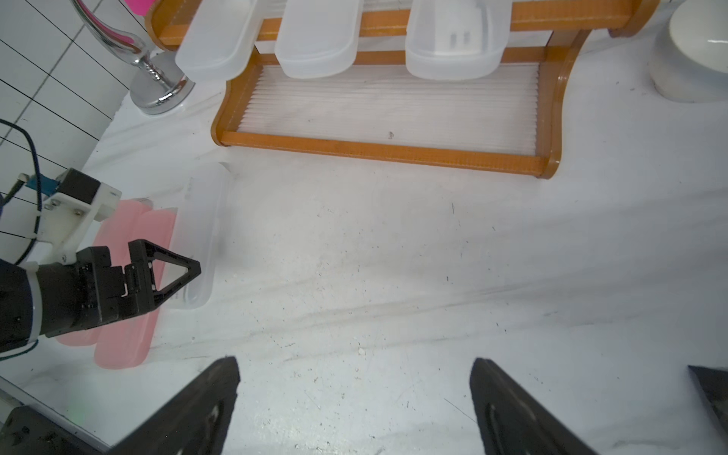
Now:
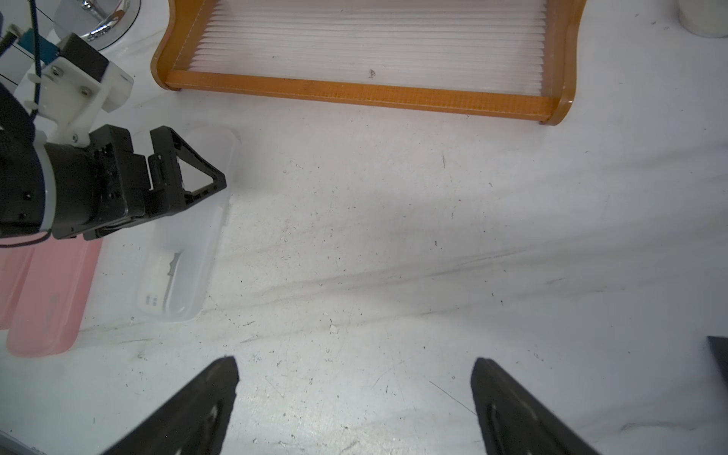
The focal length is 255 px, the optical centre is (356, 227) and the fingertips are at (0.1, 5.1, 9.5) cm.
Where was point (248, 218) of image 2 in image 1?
[288, 255]
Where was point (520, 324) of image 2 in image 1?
[522, 351]
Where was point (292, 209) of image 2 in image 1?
[325, 248]
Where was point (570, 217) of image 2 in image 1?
[564, 257]
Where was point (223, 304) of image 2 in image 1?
[269, 327]
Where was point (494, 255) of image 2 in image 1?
[498, 290]
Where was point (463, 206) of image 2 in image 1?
[470, 247]
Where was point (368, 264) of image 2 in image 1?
[390, 296]
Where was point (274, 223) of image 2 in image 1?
[310, 259]
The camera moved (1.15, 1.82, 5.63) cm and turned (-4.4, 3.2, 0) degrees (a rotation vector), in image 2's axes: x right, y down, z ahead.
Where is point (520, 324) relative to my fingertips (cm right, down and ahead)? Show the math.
Match in image 1: (522, 351)
Lens distortion: small
Corrected for the turn = (522, 351) rotated by (4.4, -3.2, 0) degrees = (497, 324)
Shift in x = 497 − 520 = -23 px
Pixels from centre = 497 − 356 = 141 px
Depth = (focal length × move right − pixels from centre × move ahead) ÷ shift = (255 × 1.15 − 141 × 5.63) ÷ (-23) = (293.25 − 793.83) ÷ (-23) = -500.58 ÷ (-23) = 21.8 cm
Right of the camera ≈ 14.1 cm
Down from the camera ≈ 7.8 cm
From the fingertips = (right, down, depth) − fingertips = (14.1, 7.8, 21.8) − (0.1, 5.1, 9.5) = (14.0, 2.7, 12.3) cm
Between the fingers? no
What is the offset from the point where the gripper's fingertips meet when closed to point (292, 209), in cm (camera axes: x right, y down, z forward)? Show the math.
Match in image 1: (325, 248)
Lens distortion: small
Corrected for the turn = (325, 248) rotated by (4.4, -3.2, 0) degrees = (311, 228)
Shift in x = 311 − 292 = 19 px
Pixels from centre = 311 − 356 = -45 px
Depth = (focal length × move right − pixels from centre × move ahead) ÷ shift = (255 × 1.15 − (-45) × 5.63) ÷ 19 = (293.25 − (-253.35)) ÷ 19 = 546.6 ÷ 19 = 28.8 cm
Right of the camera = (x − centre x) × depth ÷ focal length = (292 − 356) × 28.8 ÷ 255 = -7.2 cm
Down from the camera = (y − centre y) × depth ÷ focal length = (209 − 227) × 28.8 ÷ 255 = -2.0 cm
From the fingertips = (right, down, depth) − fingertips = (-7.2, -2.0, 28.8) − (0.1, 5.1, 9.5) = (-7.3, -7.1, 19.3) cm
Between the fingers? no
